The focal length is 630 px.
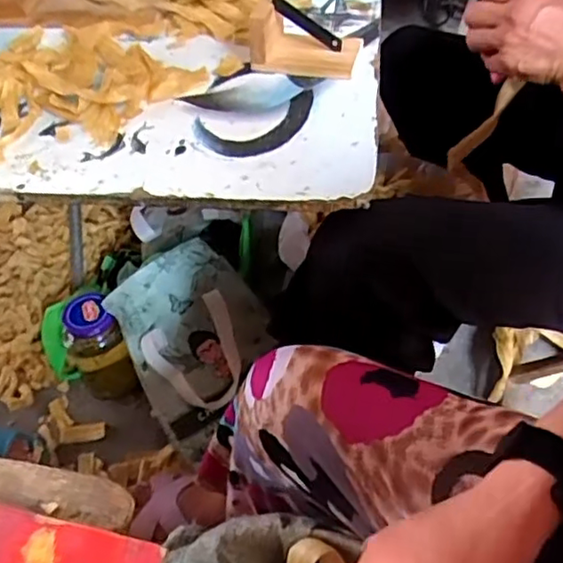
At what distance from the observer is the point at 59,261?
3.631ft

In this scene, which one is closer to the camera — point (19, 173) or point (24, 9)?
point (19, 173)

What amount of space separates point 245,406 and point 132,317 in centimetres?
37.5

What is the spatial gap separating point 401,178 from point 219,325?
343 mm

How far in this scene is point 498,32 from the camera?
1.834ft

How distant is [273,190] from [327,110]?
13.6 centimetres

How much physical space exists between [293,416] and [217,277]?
41.8 cm

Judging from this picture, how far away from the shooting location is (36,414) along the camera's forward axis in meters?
1.004

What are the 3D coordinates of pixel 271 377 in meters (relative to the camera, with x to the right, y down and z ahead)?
(-0.008, 0.075, 0.502)

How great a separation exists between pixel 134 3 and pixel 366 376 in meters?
0.589

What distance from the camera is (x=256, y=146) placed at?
23.87 inches

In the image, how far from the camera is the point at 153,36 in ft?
2.517

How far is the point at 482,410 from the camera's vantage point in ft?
1.545

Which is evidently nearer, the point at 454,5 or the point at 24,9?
the point at 24,9

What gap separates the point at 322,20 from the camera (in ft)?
2.543

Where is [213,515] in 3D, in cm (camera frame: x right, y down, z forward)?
(-8.7, 29.9, 82.9)

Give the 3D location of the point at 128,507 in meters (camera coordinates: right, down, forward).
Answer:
(-0.107, 0.158, 0.453)

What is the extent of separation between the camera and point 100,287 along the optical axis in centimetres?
99.6

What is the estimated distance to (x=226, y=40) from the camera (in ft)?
2.471

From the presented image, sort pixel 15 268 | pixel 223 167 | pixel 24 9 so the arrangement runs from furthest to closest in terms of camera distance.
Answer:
pixel 15 268
pixel 24 9
pixel 223 167

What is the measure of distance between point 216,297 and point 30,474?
40.8 cm

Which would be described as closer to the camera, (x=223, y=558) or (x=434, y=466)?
(x=434, y=466)

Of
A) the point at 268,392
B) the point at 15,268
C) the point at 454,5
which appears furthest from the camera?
the point at 454,5
